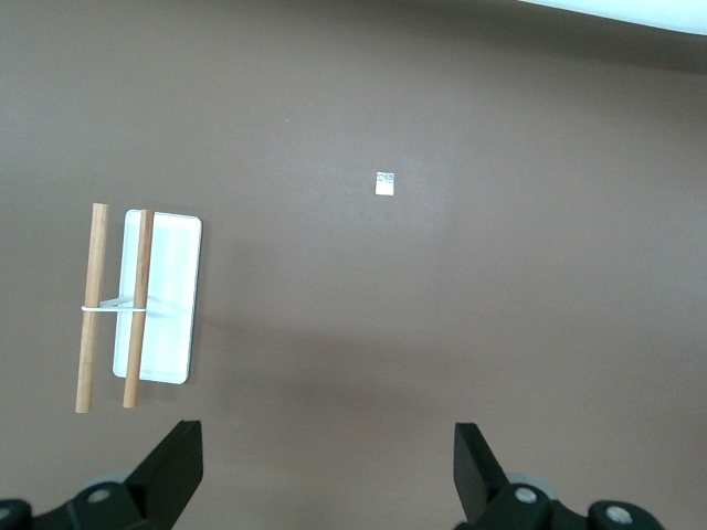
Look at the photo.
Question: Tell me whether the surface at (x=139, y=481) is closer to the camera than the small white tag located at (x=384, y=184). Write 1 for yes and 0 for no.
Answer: 1

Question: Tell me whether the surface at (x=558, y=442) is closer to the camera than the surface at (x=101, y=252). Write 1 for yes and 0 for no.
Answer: 0

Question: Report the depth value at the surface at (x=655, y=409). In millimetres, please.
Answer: 619

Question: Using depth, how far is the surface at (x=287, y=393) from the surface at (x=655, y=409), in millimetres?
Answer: 536

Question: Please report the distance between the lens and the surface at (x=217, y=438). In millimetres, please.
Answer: 623

